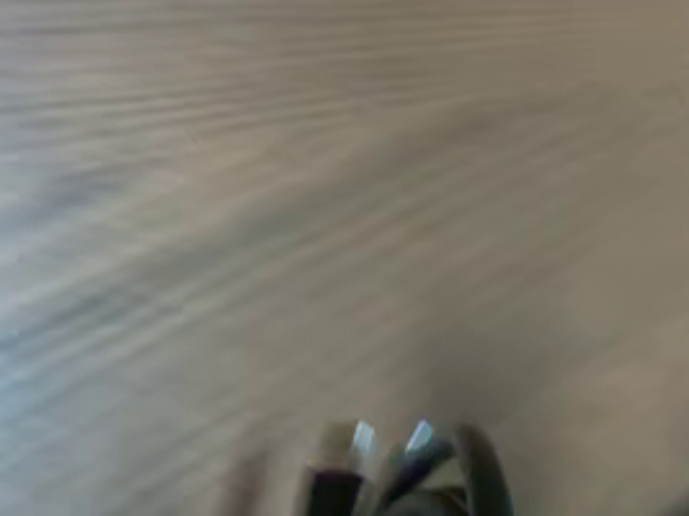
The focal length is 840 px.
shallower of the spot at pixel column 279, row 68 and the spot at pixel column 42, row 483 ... the spot at pixel column 42, row 483
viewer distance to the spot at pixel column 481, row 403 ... 30.4 centimeters
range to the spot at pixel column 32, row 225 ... 22.2 centimeters
